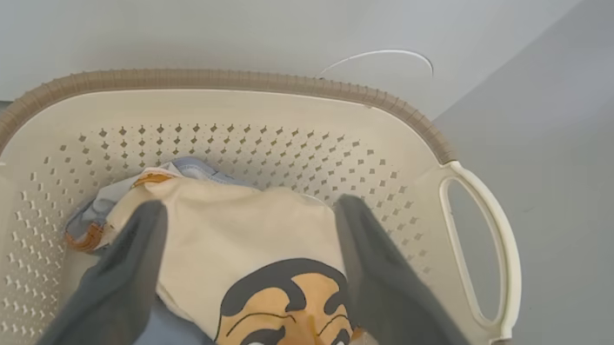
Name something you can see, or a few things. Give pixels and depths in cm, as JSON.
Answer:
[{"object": "basket", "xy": [212, 81], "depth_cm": 25.6}]

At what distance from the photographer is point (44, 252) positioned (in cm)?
25.5

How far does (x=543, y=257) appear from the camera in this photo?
47.4 cm

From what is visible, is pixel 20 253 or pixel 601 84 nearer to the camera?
pixel 20 253

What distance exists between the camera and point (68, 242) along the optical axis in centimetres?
28.7

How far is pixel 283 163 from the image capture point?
0.34m

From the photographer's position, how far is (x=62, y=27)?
0.24 meters

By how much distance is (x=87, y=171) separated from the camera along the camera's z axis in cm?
27.5

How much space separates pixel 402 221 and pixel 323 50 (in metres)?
0.14

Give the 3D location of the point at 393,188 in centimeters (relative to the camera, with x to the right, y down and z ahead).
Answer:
(6.3, 1.1, 33.0)

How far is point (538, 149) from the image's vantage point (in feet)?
1.75

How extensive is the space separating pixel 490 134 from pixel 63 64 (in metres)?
0.45

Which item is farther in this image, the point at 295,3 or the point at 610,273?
the point at 610,273

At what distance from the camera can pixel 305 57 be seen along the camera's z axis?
1.020 feet

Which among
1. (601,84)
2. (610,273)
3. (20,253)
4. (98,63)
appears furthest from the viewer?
(601,84)

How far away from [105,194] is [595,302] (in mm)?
489

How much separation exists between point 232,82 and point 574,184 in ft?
1.49

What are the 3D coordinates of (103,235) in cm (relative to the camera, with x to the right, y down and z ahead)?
(-14.2, 4.5, 29.3)
